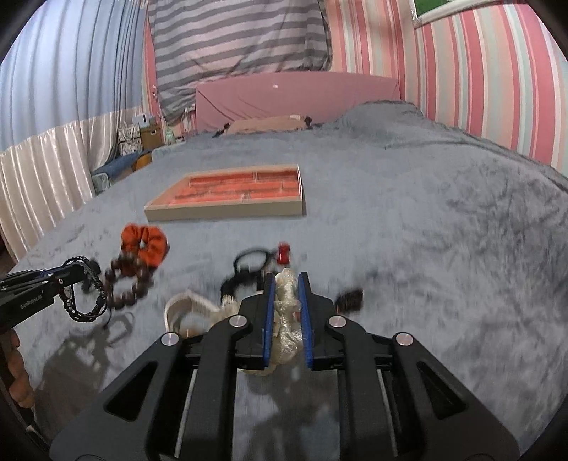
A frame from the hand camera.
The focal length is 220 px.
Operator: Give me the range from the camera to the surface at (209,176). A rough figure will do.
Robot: 0.6m.
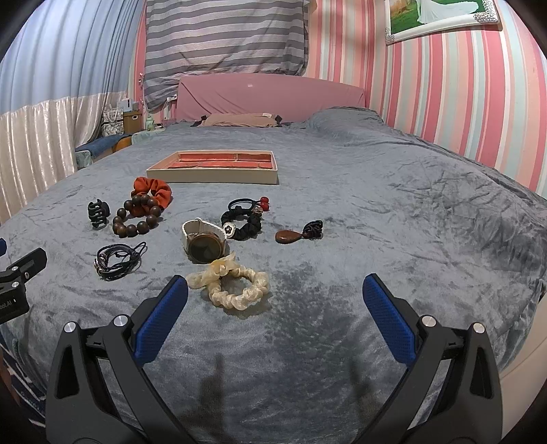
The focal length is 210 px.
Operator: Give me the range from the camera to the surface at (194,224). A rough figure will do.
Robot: 0.3m.
